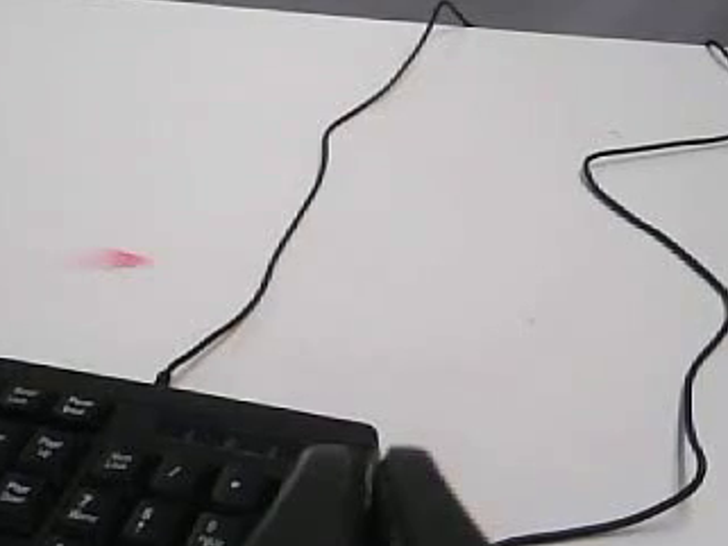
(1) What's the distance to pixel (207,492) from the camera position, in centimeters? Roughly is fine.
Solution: 33
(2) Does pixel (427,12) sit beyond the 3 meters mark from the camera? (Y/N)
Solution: N.
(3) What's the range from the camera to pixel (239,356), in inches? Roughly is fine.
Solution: 17
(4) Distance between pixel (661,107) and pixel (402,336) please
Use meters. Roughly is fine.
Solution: 0.24
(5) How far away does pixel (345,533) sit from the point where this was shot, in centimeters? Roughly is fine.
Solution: 9
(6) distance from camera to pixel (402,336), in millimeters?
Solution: 434
